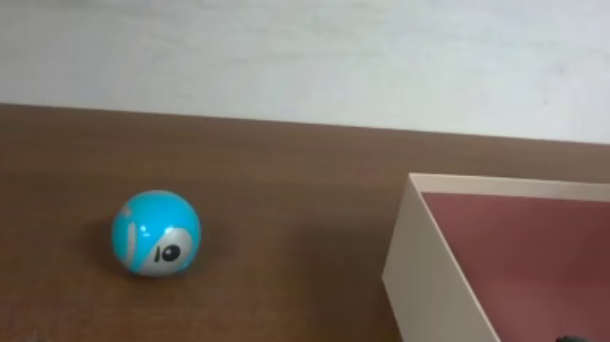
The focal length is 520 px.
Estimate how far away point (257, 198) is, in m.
0.469
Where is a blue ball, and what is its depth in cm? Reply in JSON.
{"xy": [156, 224], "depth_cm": 33.2}
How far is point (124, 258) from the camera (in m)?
0.338
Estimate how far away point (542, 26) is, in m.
0.606
